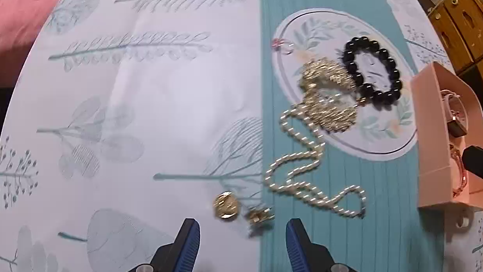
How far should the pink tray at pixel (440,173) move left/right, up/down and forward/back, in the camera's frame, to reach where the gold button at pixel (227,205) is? Left 0.214 m, down 0.021 m, back 0.004 m
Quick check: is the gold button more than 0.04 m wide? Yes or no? No
